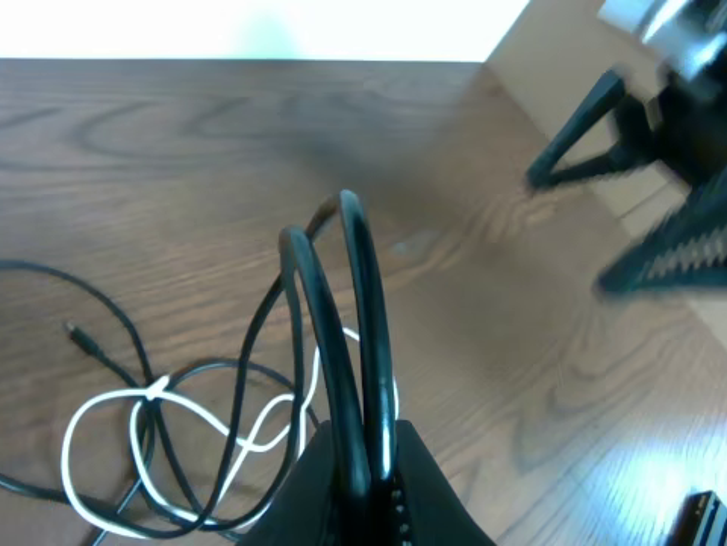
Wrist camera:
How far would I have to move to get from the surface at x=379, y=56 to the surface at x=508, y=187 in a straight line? 29.1 cm.
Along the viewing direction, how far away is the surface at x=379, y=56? 78.2 cm.
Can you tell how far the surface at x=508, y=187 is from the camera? 77.6 cm.
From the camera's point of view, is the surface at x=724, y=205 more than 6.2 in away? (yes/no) Yes.
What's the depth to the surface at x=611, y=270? 22.5 cm.
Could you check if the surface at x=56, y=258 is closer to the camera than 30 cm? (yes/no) No.
